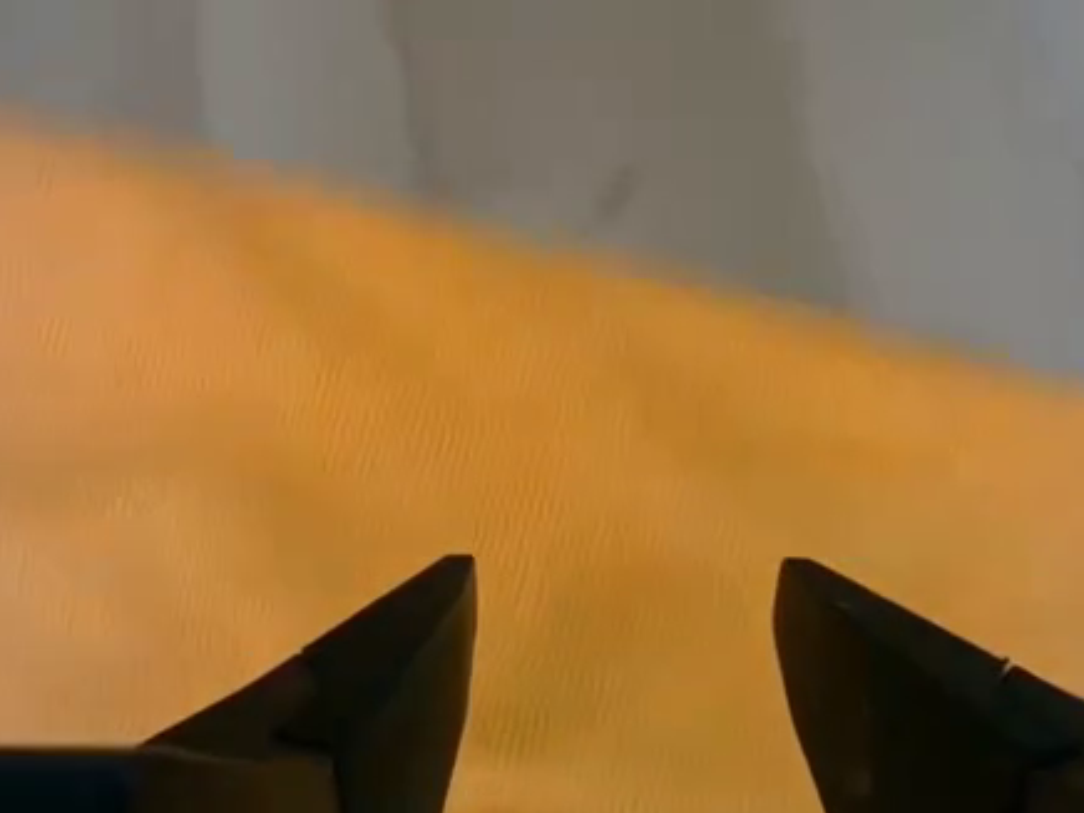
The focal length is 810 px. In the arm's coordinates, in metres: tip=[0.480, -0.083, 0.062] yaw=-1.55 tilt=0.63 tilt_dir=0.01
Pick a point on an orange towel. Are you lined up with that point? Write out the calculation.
Orange towel: pixel (207, 389)
Where the gripper would land if it went straight down: (609, 626)
Error right in the image ≈ -0.087 m
Error up in the image ≈ 0.052 m
Image right, in the arm's axes = (cos(yaw), sin(yaw)) = (cos(-1.55), sin(-1.55)) = (0.021, -1.000)
Image up, in the arm's axes = (-sin(yaw), cos(yaw)) = (1.000, 0.021)
Move = error right * image right + error up * image up = -0.087 * (0.021, -1.000) + 0.052 * (1.000, 0.021) = (0.050, 0.088) m
New position = tip + move = (0.480, -0.083) + (0.050, 0.088) = (0.530, 0.005) m
Length of the move = sqrt(0.050^2 + 0.088^2) = 0.101 m
Lined up (within 0.02 m)? 0.101 >= 0.02, so no
